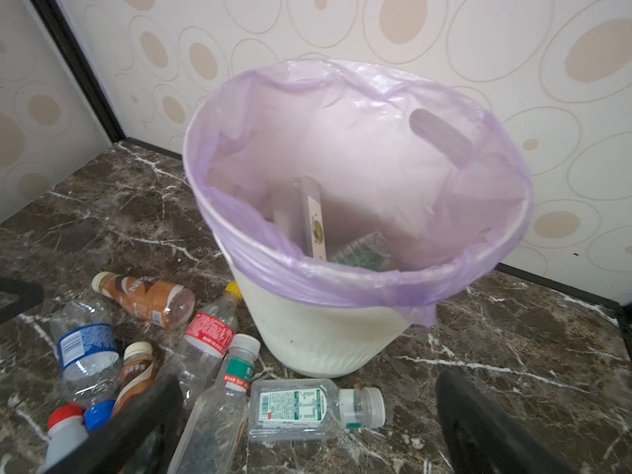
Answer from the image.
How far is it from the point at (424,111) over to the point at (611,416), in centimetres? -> 47.0 cm
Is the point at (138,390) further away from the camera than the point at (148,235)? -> No
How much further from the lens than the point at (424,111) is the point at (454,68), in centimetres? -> 7.0 cm
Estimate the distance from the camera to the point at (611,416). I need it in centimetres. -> 37.9 cm
